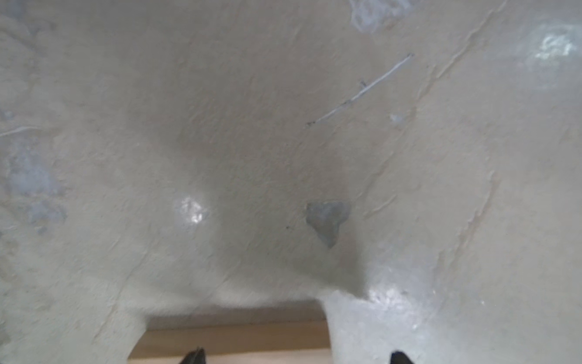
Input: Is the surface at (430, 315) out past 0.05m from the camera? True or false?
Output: true
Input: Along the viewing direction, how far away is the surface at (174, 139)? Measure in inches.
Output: 4.1
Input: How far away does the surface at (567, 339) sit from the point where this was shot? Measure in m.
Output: 0.119
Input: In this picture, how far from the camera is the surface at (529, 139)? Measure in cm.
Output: 10.1
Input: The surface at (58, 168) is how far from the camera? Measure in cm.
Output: 10.9
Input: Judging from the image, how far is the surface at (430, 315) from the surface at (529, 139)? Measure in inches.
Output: 2.8
